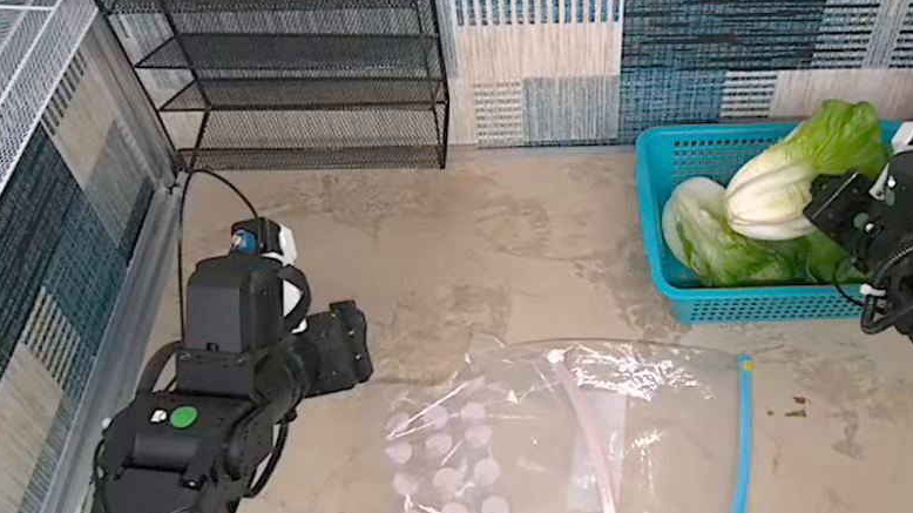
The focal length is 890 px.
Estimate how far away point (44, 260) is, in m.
0.983
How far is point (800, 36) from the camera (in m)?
1.143
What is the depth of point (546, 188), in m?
1.198
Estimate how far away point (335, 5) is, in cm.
109.1
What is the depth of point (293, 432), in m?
0.682
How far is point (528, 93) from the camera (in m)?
1.196
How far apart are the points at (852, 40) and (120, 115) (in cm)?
95.2
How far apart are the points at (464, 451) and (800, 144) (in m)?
0.477
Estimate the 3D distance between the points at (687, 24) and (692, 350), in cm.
41.2
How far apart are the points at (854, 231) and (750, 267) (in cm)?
18.9
